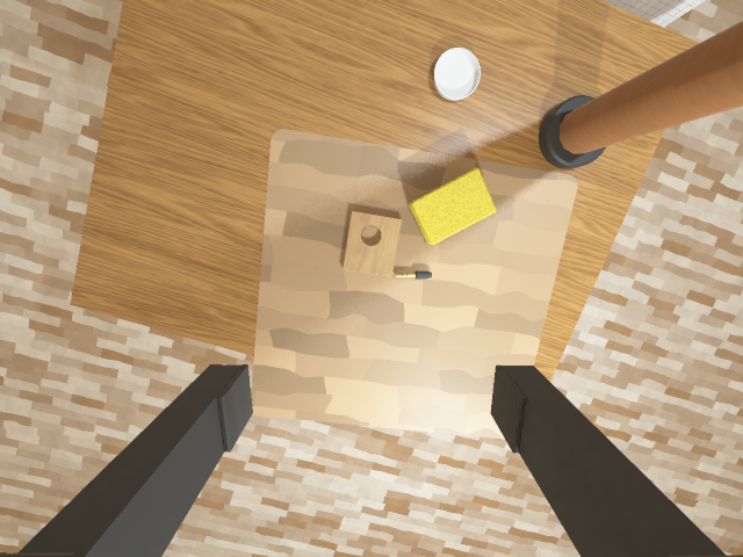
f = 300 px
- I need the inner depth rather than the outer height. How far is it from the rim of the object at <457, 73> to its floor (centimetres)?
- about 0.9 centimeters
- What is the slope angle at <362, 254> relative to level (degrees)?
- about 0°
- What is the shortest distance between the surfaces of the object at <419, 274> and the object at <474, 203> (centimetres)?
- about 4.0 centimeters
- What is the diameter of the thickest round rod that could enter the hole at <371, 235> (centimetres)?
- about 2.9 centimeters
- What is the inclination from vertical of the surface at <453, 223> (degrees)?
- about 90°
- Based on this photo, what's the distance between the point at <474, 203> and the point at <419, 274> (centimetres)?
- about 12.0 centimeters
